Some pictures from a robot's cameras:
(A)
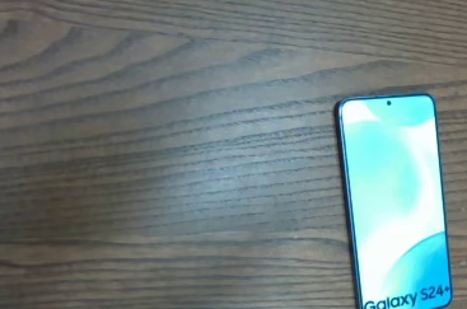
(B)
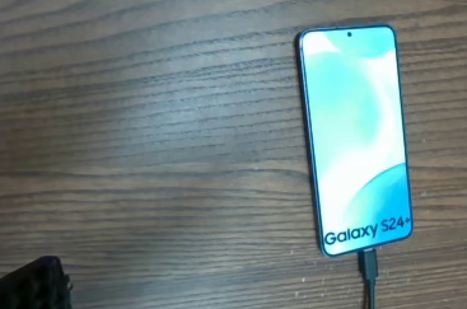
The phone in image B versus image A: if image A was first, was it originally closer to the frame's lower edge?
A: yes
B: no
A
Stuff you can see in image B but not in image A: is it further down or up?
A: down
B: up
A
